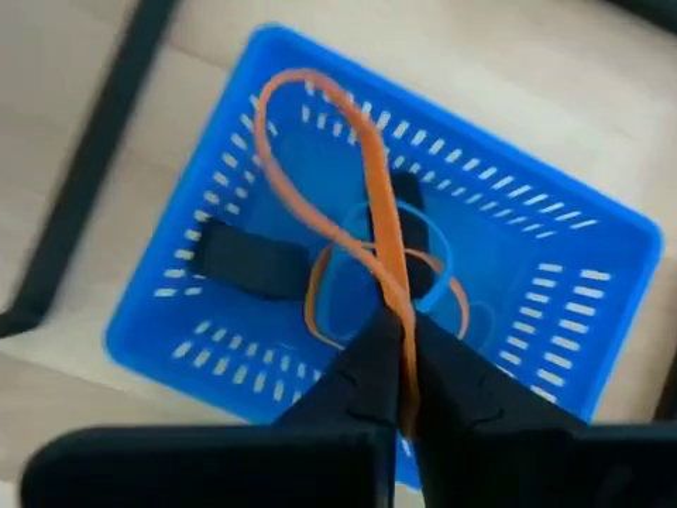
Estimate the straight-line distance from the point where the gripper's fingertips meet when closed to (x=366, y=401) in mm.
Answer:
47

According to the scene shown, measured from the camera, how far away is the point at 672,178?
21.3cm

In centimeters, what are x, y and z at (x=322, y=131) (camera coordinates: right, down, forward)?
(-0.7, -5.1, 19.1)

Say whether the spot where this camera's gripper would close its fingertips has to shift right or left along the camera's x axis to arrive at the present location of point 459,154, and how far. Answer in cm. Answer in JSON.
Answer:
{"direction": "right", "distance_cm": 2.7}

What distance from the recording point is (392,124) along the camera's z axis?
160mm

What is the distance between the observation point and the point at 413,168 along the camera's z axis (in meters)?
0.185

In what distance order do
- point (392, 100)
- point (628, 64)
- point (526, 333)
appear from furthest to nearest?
point (628, 64) > point (526, 333) > point (392, 100)

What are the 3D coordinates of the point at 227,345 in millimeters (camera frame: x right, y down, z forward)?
(-42, 35, 176)

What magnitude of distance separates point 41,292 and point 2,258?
2.1 cm

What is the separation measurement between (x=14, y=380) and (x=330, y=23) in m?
0.198

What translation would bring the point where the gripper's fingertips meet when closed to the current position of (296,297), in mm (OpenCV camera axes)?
(-31, -2, 62)

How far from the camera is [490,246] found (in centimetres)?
20.2

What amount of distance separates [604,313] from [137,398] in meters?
0.186

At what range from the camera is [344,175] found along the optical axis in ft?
0.644

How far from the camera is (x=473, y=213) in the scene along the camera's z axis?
0.199 metres

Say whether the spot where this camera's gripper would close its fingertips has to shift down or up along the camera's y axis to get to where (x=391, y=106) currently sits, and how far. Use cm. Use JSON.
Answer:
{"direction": "up", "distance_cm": 6.7}

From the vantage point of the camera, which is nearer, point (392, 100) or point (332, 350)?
point (392, 100)

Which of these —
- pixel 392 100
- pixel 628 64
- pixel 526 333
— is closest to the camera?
pixel 392 100

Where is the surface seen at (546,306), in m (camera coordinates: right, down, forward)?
(0.086, 0.022, 0.185)

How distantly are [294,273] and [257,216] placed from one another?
4.0cm

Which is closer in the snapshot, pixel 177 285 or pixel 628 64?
pixel 177 285

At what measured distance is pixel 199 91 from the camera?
0.195 meters

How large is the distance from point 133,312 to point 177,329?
0.089 feet

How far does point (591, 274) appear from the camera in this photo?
17.0 cm

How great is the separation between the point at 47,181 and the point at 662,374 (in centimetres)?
29.0

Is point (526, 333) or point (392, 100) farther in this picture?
point (526, 333)

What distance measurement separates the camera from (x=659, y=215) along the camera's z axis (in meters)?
0.213
